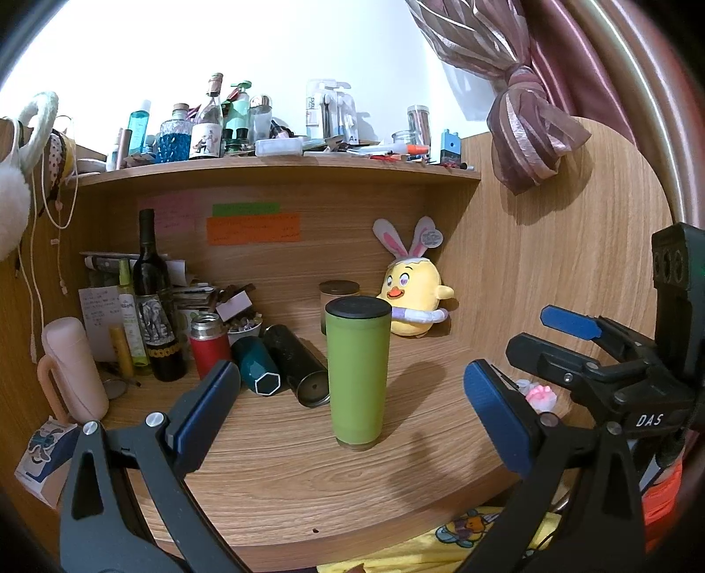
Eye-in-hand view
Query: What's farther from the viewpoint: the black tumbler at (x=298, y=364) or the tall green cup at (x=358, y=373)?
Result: black tumbler
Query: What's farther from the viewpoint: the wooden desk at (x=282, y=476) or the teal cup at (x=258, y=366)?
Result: teal cup
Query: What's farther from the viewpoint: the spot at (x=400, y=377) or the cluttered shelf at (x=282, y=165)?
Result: spot at (x=400, y=377)
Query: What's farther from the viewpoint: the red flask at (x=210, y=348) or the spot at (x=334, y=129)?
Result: spot at (x=334, y=129)
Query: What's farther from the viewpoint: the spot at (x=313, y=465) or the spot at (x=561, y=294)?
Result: spot at (x=561, y=294)
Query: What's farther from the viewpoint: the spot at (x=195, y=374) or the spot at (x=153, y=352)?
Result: spot at (x=195, y=374)
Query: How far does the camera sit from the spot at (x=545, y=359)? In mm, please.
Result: 109
